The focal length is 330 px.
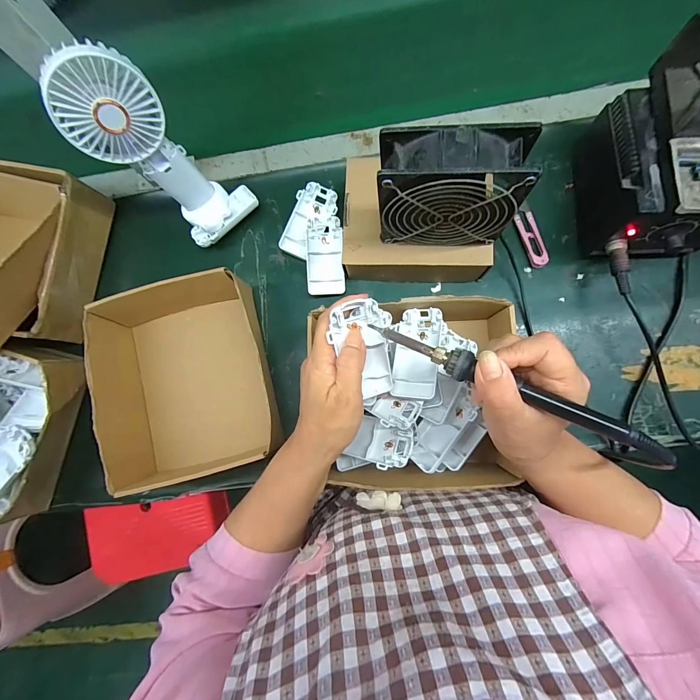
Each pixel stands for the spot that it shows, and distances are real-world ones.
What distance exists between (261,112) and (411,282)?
36.4 centimetres

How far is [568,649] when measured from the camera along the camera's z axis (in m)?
0.176

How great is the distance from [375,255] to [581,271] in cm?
25.2

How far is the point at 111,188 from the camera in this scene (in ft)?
1.467

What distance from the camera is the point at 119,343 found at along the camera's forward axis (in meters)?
0.403

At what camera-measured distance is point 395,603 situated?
0.214 meters

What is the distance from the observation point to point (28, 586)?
81.1 centimetres

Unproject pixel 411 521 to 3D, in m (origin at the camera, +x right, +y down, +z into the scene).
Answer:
(0.049, 0.136, 0.261)

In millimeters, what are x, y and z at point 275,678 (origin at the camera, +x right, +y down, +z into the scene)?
(-42, 184, 185)

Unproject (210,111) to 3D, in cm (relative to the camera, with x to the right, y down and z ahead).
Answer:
(-20.2, -34.5, 47.7)

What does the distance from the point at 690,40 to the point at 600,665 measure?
1.625ft

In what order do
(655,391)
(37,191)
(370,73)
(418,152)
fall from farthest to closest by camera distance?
(370,73) → (37,191) → (655,391) → (418,152)

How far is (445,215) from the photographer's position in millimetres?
296

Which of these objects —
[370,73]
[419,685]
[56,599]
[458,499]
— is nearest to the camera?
[419,685]

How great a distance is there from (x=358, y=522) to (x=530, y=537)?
0.418 feet

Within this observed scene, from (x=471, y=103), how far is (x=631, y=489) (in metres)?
0.562

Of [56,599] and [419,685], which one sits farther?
[56,599]

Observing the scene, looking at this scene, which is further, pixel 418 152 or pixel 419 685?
pixel 418 152

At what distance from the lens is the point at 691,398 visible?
366 mm

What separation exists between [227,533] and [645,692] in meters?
0.296

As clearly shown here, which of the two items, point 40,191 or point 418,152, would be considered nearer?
point 418,152

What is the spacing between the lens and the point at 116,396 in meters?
0.384

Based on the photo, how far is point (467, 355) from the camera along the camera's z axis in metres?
0.235
